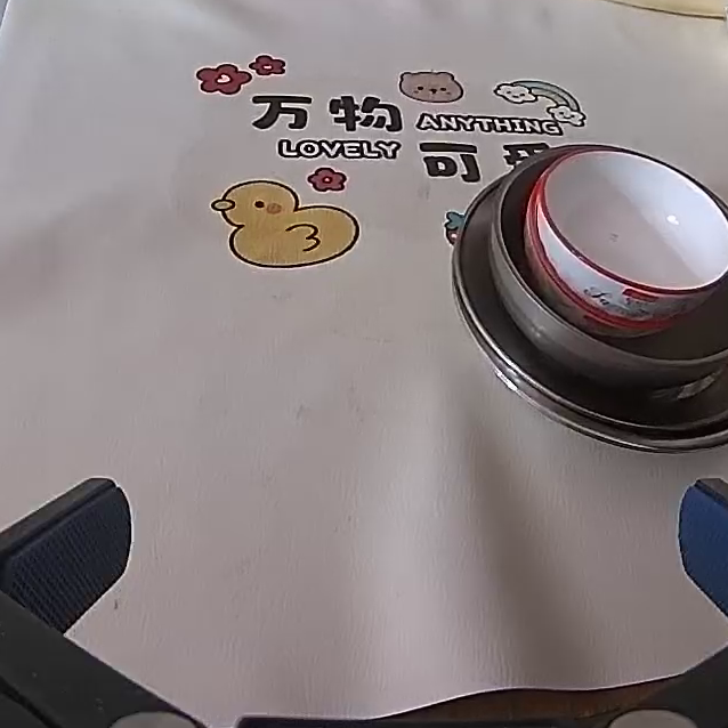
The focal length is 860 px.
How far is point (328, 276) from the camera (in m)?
0.39
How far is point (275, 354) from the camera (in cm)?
35.8
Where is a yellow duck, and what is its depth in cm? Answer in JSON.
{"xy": [277, 235], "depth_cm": 40.6}
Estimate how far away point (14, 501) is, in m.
0.29
